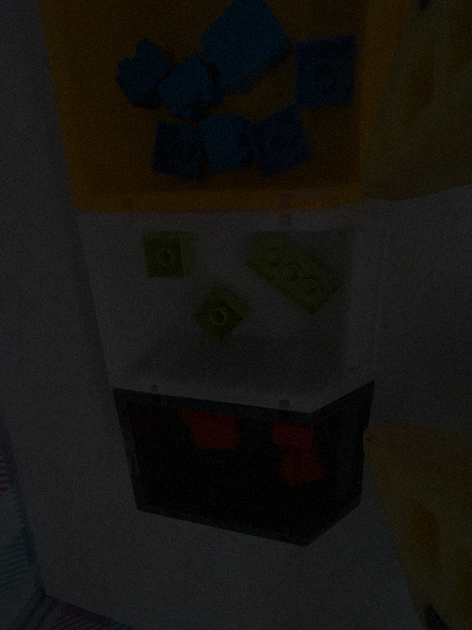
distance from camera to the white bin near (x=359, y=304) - 238 mm.
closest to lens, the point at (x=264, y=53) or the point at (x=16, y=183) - The point at (x=264, y=53).
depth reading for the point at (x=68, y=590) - 564 mm.
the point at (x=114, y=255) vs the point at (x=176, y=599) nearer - The point at (x=114, y=255).
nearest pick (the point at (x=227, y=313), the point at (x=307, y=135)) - The point at (x=307, y=135).
